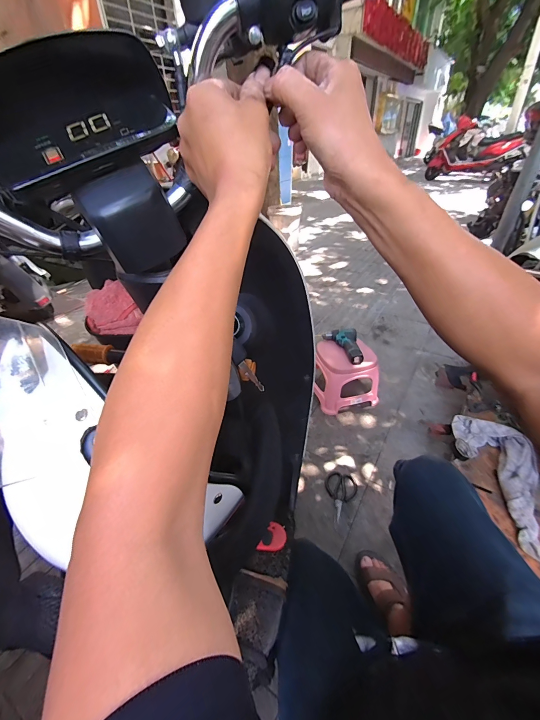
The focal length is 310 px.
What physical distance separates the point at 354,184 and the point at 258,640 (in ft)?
2.22

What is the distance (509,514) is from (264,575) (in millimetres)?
668

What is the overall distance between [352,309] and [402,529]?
1625 mm

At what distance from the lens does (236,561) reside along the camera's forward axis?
1.990 ft

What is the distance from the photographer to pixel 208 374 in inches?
7.79

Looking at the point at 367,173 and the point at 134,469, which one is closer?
the point at 134,469

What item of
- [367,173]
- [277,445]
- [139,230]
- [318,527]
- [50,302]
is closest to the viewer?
[367,173]

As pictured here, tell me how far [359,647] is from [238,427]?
0.45 meters

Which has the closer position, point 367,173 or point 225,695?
point 225,695

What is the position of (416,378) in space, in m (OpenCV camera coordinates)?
(0.689, 0.089, 1.483)

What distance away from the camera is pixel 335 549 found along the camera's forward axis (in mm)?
891

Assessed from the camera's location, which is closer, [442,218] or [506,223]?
[442,218]

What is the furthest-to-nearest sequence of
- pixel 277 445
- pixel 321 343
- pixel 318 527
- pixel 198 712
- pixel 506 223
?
pixel 506 223
pixel 321 343
pixel 318 527
pixel 277 445
pixel 198 712

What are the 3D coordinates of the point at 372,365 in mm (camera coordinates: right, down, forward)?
(396, 22, 1221)

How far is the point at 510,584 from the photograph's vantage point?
0.45m

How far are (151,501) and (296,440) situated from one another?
0.56 metres

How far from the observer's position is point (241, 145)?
0.797 ft

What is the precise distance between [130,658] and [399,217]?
0.33 meters

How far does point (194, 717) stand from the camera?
0.12 m

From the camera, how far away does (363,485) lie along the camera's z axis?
1040mm

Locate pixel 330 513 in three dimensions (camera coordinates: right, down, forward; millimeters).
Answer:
(186, 471, 968)

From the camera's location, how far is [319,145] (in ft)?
0.85

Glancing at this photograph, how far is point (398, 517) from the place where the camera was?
0.56m
